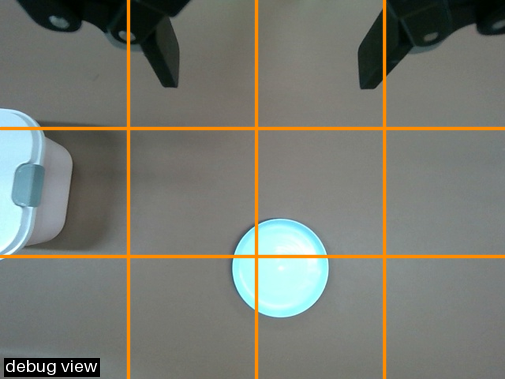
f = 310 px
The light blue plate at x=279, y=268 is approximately 19cm in width.
